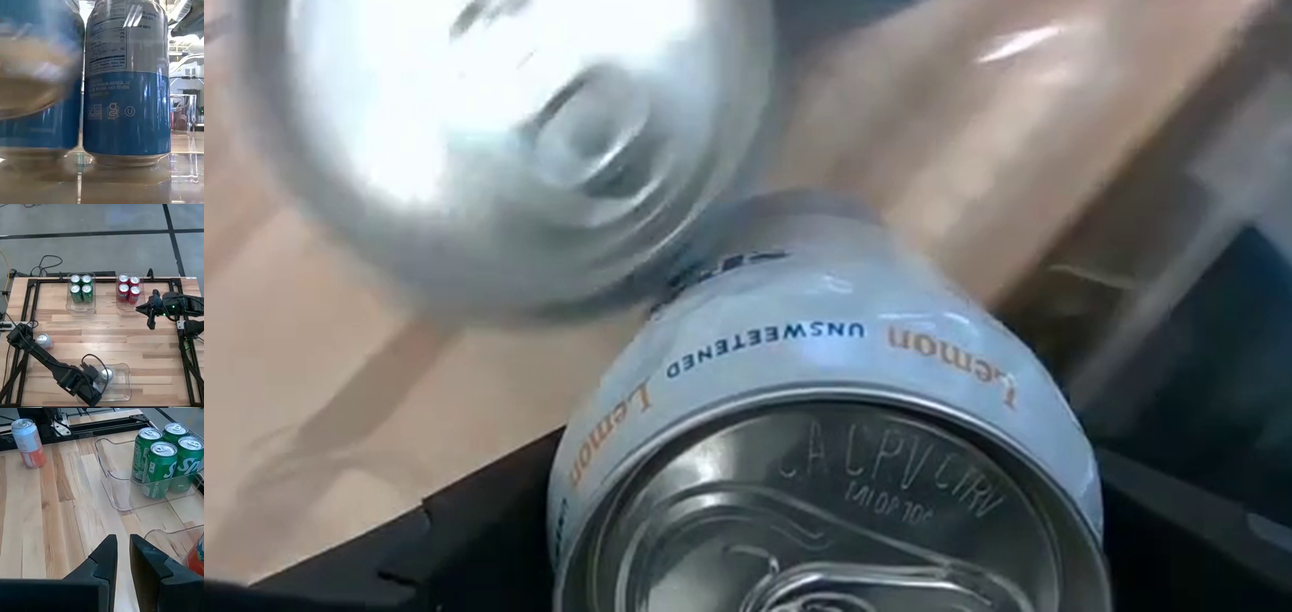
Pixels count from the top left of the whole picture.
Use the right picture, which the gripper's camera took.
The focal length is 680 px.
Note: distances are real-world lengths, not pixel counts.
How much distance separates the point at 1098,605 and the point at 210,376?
223 mm

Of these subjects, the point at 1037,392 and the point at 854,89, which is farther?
the point at 854,89

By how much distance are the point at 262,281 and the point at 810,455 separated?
18.6 centimetres

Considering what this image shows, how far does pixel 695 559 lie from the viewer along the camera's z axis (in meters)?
0.070

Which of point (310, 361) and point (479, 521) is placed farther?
point (310, 361)

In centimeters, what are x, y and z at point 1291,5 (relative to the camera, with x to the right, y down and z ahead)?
(20.0, -11.0, 25.4)

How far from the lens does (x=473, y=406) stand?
208 millimetres

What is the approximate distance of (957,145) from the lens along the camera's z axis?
9.12 inches

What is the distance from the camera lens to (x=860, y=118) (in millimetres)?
221

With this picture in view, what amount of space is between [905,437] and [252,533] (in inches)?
8.60

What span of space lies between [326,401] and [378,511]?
3.9 centimetres

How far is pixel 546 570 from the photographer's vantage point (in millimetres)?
80

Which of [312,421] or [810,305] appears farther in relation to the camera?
[312,421]

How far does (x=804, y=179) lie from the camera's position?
8.67 inches

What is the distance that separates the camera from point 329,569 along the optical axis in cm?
5.9

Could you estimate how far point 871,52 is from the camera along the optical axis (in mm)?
217

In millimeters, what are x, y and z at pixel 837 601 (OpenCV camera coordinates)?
(9, 31, 70)

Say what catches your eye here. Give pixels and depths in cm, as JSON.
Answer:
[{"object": "white can", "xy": [829, 518], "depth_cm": 7.0}]
